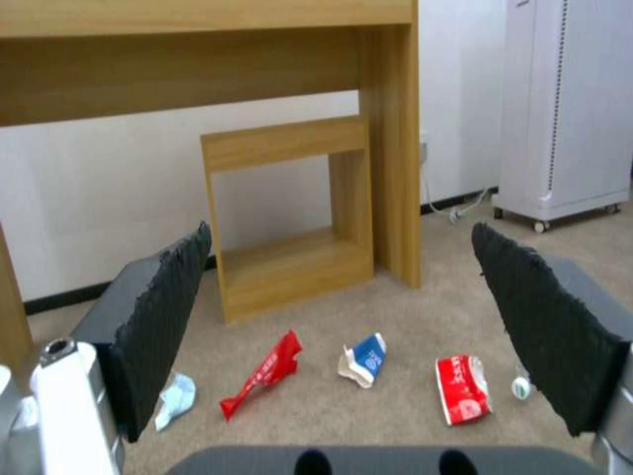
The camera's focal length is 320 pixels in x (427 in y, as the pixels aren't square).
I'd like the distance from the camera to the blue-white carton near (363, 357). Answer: about 815 millimetres
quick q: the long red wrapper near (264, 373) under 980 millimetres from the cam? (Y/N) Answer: Y
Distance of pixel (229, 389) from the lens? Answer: about 829 millimetres
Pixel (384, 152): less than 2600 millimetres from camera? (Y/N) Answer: Y
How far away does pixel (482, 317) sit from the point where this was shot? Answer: about 976 millimetres
